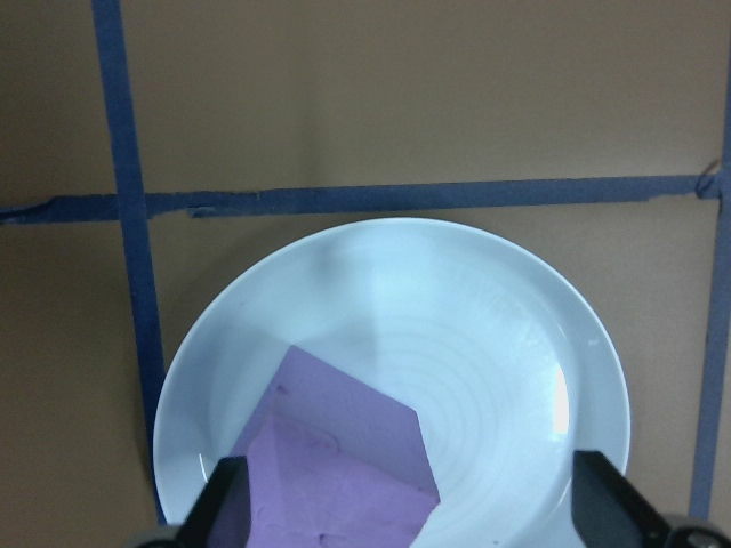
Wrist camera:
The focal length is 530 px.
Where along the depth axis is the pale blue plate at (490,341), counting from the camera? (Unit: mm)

226

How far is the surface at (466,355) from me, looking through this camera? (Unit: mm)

227

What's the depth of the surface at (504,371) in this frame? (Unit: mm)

229

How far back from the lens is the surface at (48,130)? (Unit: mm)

200

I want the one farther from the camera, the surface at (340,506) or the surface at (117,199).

surface at (117,199)

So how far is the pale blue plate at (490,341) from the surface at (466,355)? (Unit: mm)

12

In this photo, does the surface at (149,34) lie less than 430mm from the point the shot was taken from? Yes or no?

Yes.

